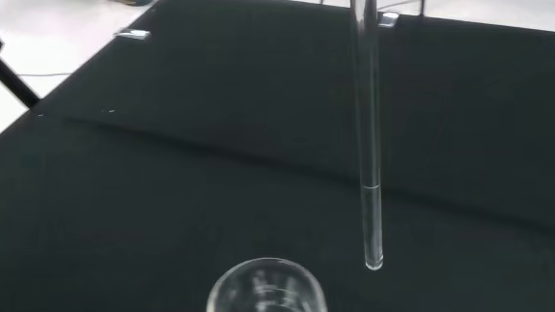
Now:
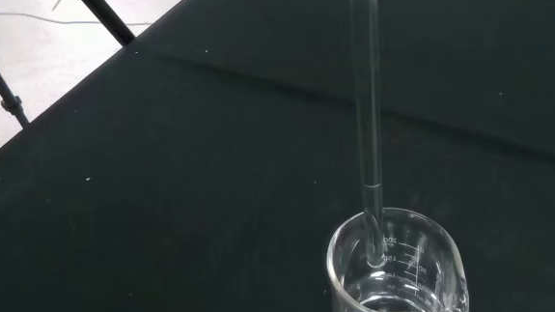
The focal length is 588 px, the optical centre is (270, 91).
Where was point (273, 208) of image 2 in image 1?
[172, 262]
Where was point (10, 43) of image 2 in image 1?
out of view
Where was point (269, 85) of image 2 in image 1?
[171, 142]
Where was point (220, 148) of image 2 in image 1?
[122, 207]
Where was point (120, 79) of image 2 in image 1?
[23, 143]
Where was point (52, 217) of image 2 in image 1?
out of view
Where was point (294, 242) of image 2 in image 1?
[191, 294]
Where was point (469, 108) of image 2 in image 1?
[351, 156]
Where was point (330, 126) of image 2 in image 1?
[227, 179]
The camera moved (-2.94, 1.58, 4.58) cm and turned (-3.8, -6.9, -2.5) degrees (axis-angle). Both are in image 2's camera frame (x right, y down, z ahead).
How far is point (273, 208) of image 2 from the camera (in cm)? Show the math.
Same point in image 1: (172, 262)
Lens distortion: small
Corrected for the turn = (172, 262) rotated by (3.8, 6.9, 2.5) degrees = (238, 216)
Disparity in x = 238 − 273 = -35 px
Pixels from centre = 238 − 270 = -32 px
Depth = (focal length × move right − pixels from centre × move ahead) / disparity = (588 × (-2.94) − (-32) × 4.58) / (-35) = (-1728.72 − (-146.56)) / (-35) = -1582.16 / (-35) = 45.2 cm
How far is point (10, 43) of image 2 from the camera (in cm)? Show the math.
Same point in image 1: out of view, so can't triangulate
Estimated depth ≈ 203.4 cm
